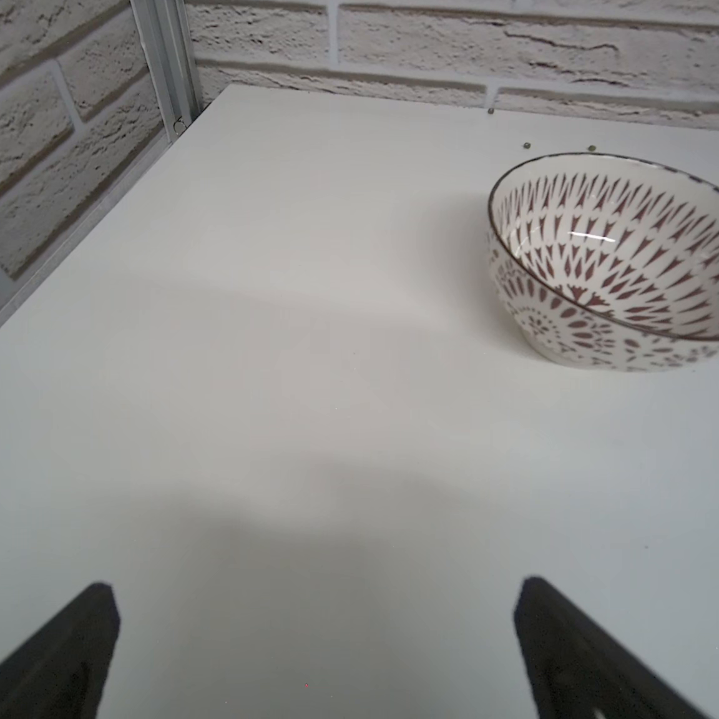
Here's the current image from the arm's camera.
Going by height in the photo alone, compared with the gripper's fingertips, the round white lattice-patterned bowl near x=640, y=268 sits higher.
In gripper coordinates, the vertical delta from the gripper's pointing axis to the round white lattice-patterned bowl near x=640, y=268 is 2.8 centimetres up.
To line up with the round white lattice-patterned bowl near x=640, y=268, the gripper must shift right.
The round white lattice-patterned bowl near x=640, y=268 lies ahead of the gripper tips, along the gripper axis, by 14.6 centimetres.
